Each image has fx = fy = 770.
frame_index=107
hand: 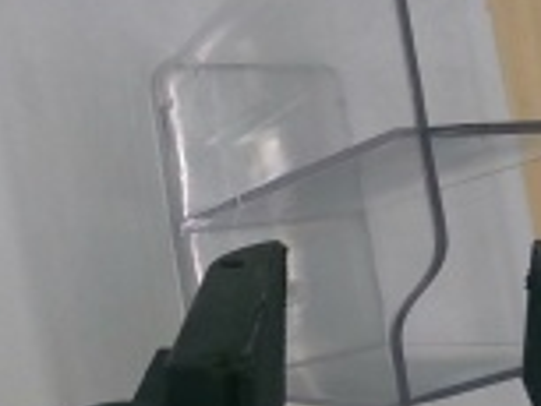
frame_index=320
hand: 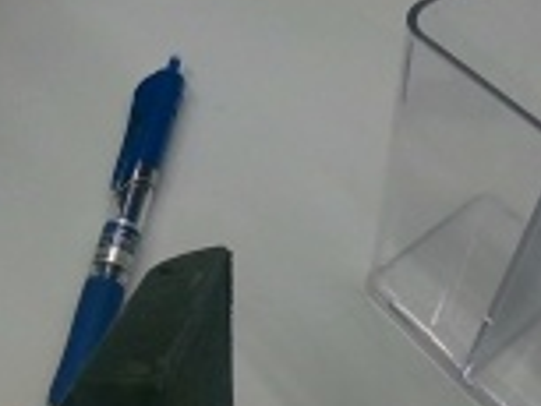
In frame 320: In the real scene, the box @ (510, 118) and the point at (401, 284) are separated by 84 mm, point to point.
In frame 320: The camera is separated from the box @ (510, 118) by 137 mm.
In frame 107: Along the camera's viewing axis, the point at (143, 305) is 188 mm out.
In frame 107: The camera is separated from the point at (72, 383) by 177 mm.
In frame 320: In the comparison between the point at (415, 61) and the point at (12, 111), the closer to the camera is the point at (415, 61).
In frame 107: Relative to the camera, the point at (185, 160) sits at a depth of 197 mm.
